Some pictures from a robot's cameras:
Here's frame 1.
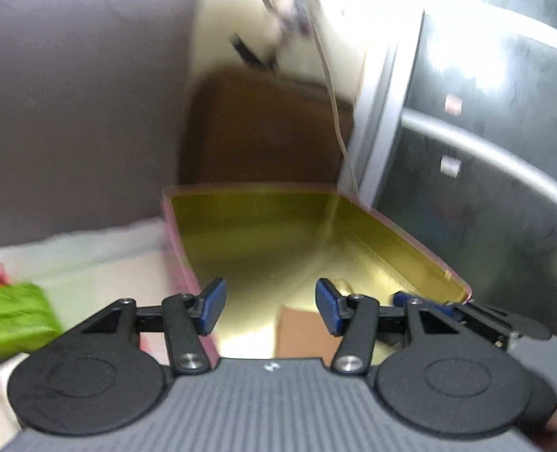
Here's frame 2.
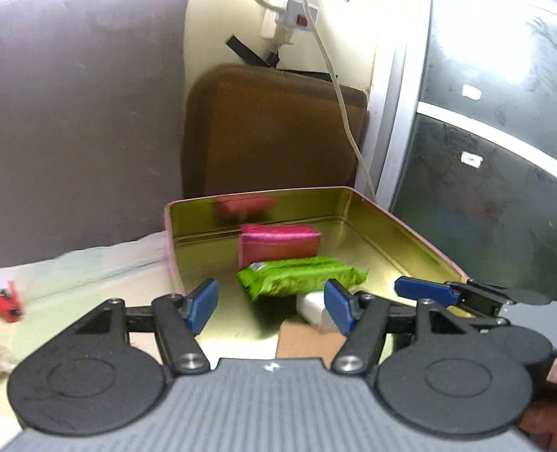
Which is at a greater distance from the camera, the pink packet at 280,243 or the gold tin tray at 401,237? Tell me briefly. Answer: Farther: the gold tin tray
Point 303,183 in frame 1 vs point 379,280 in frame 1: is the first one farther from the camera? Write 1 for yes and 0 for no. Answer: 1
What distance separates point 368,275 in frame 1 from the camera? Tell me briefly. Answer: It's roughly 40.0 centimeters from the lens.
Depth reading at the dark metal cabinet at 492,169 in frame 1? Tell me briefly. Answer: Depth: 36.3 centimeters.
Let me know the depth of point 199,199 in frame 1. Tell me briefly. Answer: Depth: 38.4 centimeters.
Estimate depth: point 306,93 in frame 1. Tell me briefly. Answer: It's about 45.8 centimeters away.
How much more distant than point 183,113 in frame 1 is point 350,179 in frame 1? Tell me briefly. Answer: That's about 26.0 centimeters.
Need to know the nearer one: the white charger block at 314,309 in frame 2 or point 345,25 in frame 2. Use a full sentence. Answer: Pretty sure it's the white charger block at 314,309 in frame 2.
